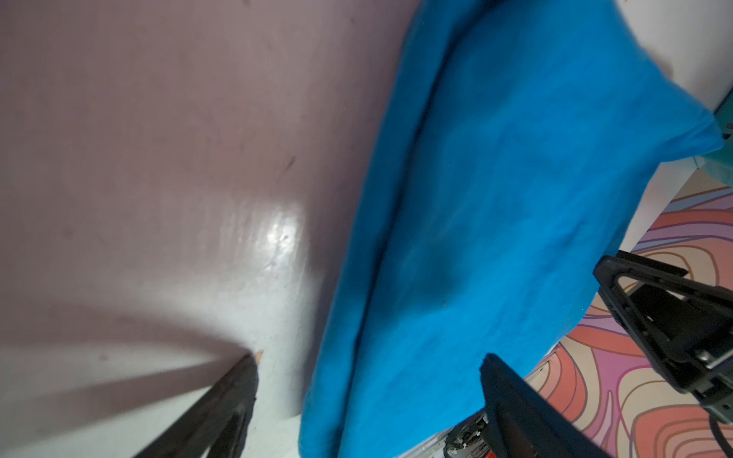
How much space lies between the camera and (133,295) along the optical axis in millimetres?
63

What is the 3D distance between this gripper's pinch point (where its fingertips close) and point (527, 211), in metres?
0.08

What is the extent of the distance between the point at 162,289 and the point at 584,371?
0.81 m

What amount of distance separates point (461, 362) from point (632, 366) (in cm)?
65.0

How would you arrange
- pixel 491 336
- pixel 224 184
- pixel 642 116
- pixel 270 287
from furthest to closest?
pixel 491 336 > pixel 642 116 > pixel 270 287 > pixel 224 184

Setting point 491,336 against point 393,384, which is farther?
point 491,336

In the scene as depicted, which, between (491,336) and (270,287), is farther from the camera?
(491,336)

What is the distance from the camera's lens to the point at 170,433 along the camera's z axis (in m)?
0.06

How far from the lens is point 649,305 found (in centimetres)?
17.3

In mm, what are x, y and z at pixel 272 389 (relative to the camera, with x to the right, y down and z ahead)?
(-41, 66, 110)

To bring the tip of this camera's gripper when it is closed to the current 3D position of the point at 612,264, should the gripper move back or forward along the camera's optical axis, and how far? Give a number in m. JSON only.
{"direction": "forward", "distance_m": 0.088}

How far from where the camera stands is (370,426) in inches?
4.90

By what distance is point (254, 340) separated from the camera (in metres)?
0.09

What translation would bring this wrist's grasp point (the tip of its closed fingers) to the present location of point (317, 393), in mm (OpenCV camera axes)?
(-19, 10, 5)

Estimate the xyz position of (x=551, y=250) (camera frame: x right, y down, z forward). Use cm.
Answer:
(9.6, 1.3, 13.5)

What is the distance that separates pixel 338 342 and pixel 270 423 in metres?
0.07

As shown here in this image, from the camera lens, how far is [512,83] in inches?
2.46

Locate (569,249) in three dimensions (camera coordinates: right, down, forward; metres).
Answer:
(0.117, 0.013, 0.149)

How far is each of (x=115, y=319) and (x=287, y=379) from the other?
0.07 m

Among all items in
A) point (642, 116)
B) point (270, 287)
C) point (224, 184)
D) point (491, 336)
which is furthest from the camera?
point (491, 336)

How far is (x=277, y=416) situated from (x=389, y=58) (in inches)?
5.75

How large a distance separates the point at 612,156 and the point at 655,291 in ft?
0.42

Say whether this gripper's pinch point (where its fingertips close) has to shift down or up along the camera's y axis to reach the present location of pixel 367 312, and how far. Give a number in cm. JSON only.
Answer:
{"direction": "up", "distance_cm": 2.2}

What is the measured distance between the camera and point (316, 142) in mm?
68

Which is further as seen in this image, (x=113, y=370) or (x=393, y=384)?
(x=393, y=384)

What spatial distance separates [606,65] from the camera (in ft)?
0.25

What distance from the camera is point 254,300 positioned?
0.274ft
